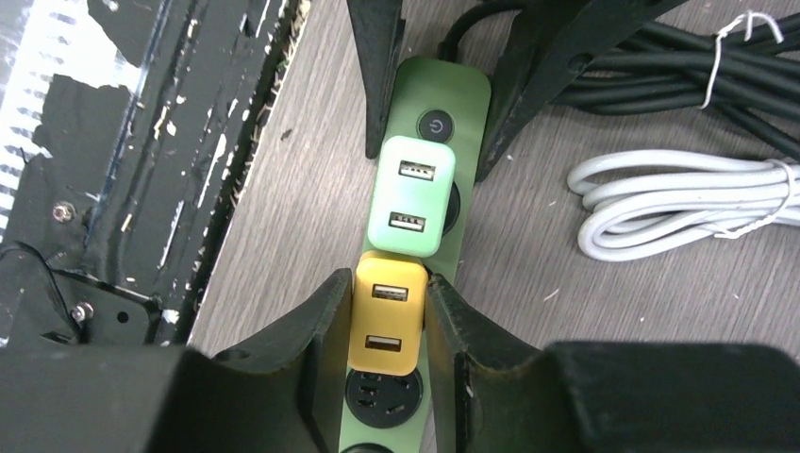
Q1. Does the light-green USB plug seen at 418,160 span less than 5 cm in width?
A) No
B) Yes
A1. B) Yes

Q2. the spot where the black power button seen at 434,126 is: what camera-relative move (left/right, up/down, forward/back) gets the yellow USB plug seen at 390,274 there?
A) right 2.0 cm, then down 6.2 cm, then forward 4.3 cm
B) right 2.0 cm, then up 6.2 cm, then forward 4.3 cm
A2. B) right 2.0 cm, then up 6.2 cm, then forward 4.3 cm

